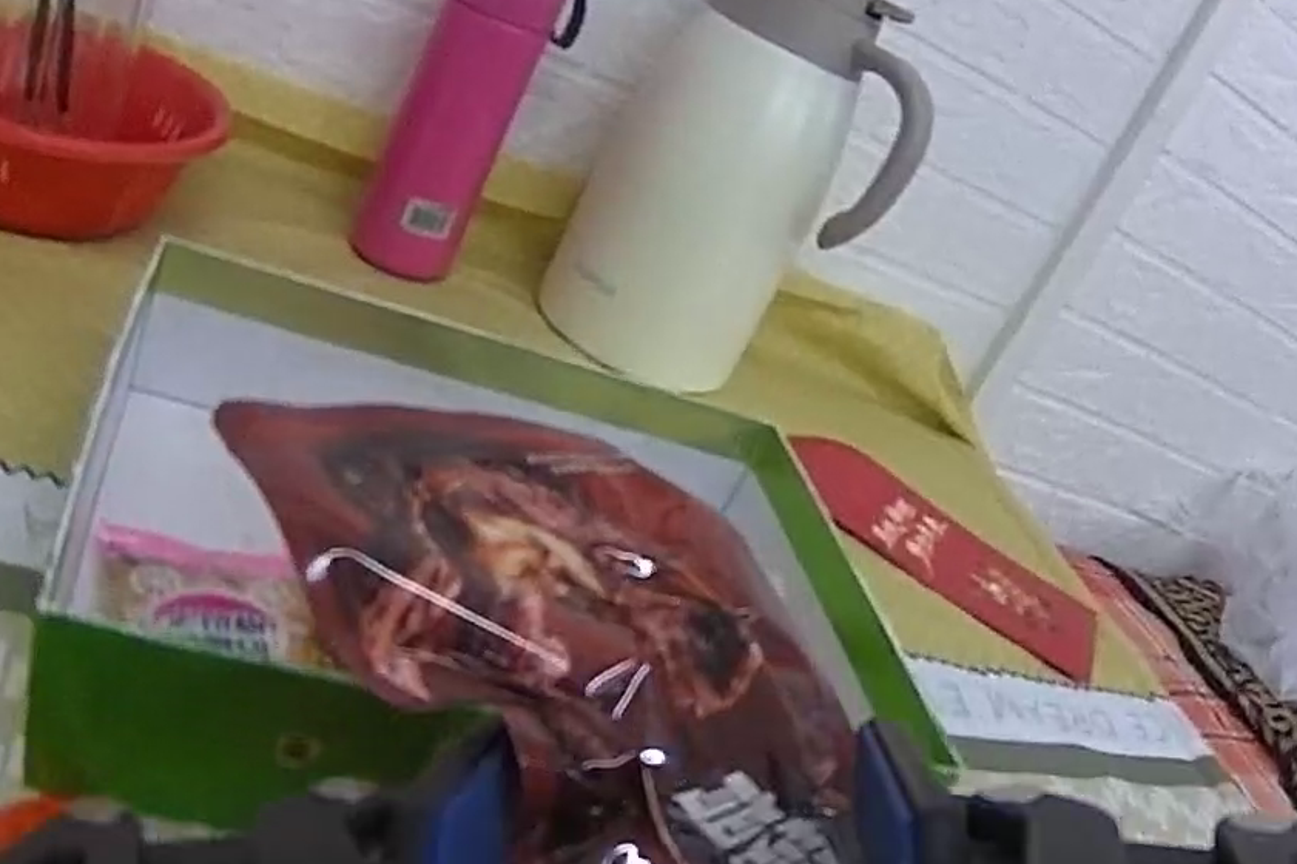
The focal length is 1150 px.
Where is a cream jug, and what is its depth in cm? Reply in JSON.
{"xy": [727, 164], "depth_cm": 62.2}
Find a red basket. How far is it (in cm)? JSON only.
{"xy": [64, 141], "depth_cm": 42.2}
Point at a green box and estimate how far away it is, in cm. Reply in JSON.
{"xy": [187, 727], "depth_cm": 25.7}
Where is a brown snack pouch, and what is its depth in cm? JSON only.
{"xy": [572, 611], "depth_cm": 16.6}
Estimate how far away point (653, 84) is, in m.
0.63
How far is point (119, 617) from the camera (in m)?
0.30
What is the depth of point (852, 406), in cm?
80.2
